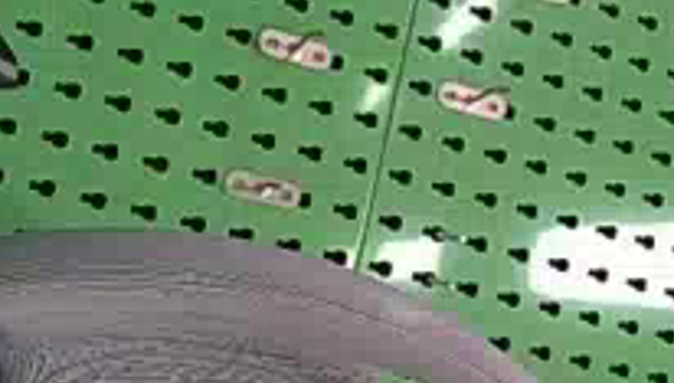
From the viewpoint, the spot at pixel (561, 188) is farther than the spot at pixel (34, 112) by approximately 0.11 m.
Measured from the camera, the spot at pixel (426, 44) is 0.79 m away.
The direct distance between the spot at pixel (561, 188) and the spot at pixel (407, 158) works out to 0.18 m.
